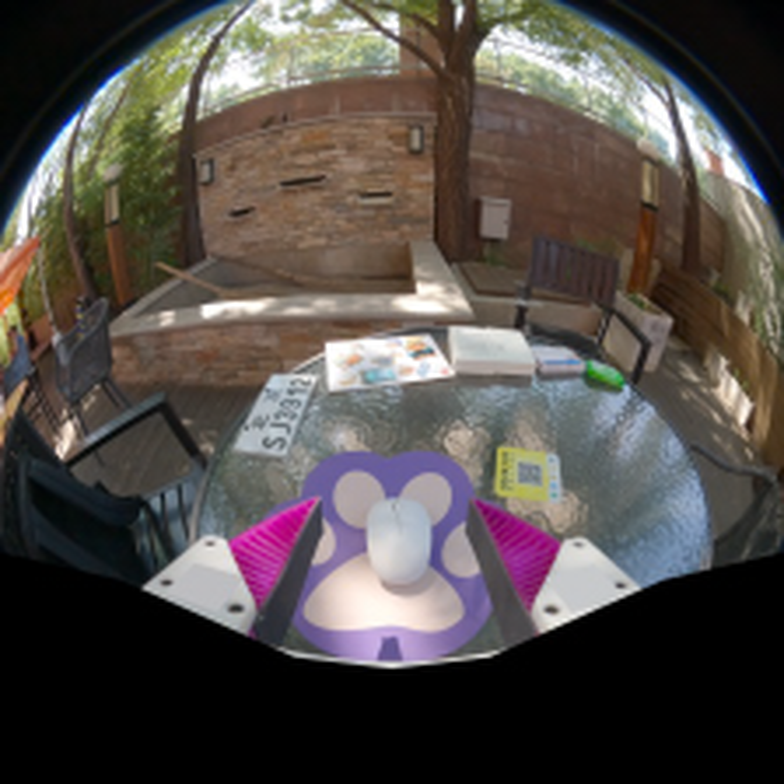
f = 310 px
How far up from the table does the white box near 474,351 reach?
2.9 cm
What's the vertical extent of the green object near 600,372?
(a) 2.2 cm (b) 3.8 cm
(a) 2.2 cm
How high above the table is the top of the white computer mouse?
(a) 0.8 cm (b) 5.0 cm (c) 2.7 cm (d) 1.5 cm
(b) 5.0 cm
